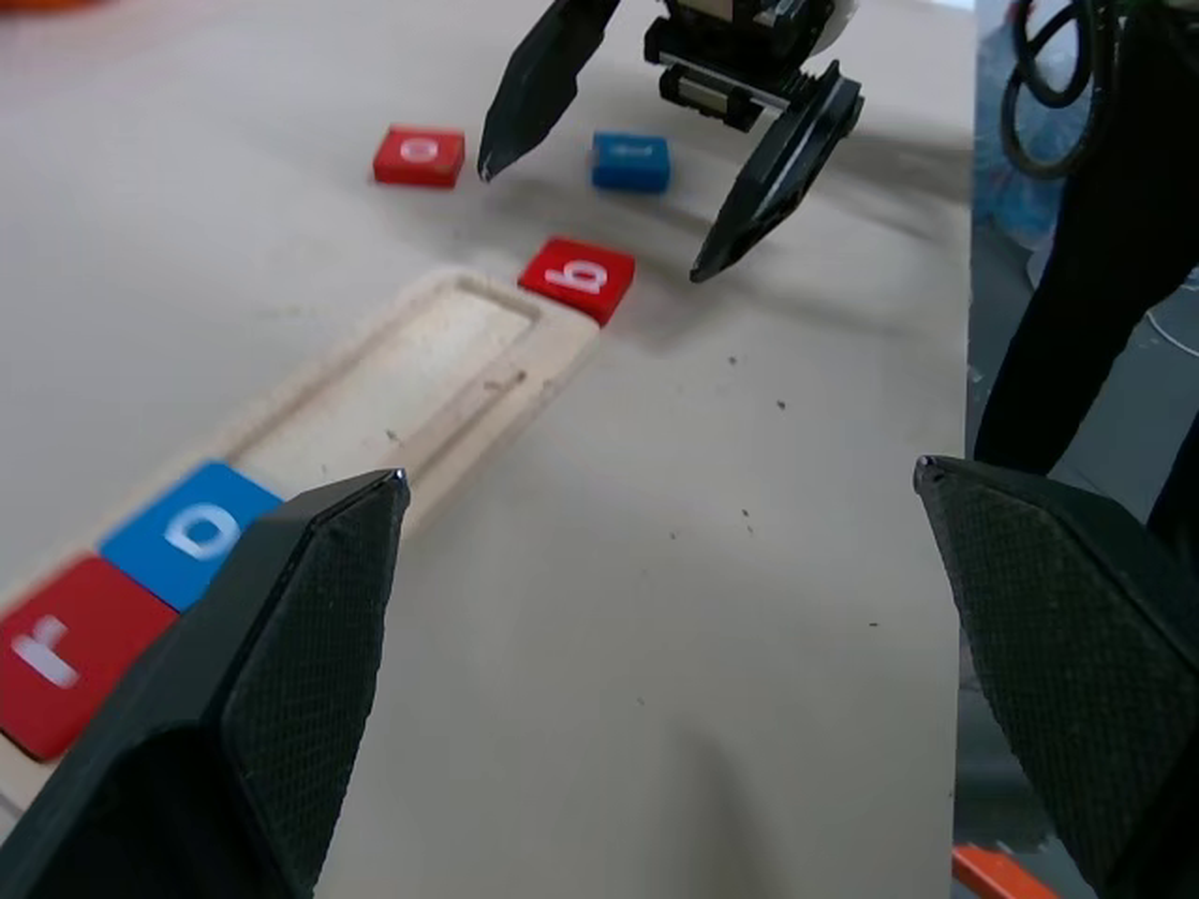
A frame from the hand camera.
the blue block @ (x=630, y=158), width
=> Best guess: 3.1 centimetres.
